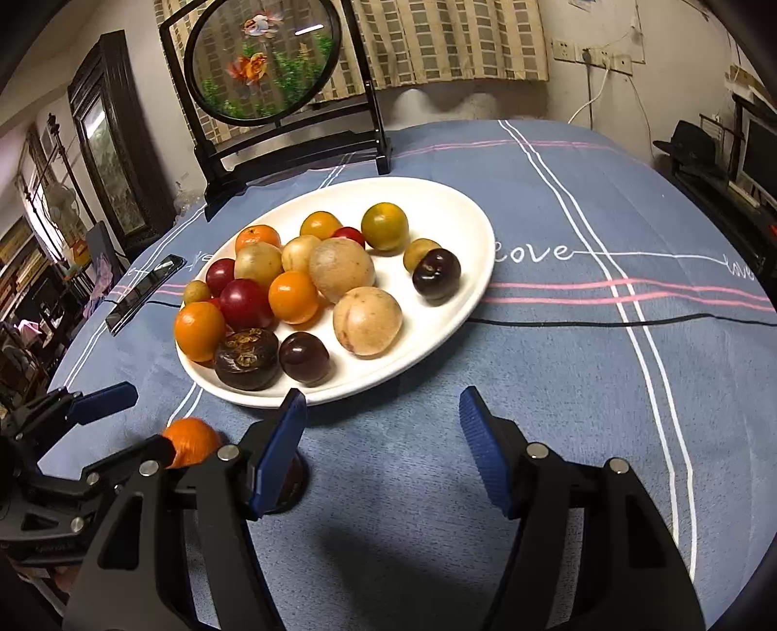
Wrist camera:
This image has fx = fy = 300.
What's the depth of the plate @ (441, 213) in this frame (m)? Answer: Around 0.237 m.
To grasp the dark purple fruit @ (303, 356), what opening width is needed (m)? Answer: Probably around 0.029 m.
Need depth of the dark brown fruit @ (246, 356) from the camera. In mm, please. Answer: About 155 mm.
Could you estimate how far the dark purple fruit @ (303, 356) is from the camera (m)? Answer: Maybe 0.148 m.
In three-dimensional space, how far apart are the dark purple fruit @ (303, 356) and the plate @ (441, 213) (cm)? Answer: ~16.5 cm
